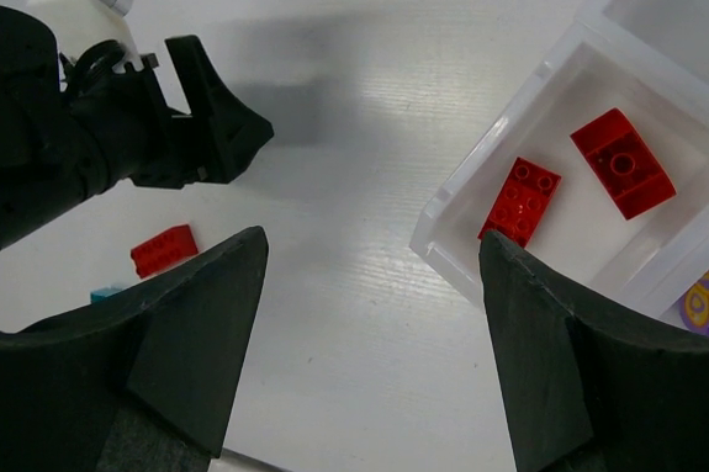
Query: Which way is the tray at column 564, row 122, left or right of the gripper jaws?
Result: right
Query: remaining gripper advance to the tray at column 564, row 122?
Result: approximately 16.0 cm
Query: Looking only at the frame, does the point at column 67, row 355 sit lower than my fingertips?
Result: yes
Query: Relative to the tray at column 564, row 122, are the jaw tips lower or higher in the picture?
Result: lower
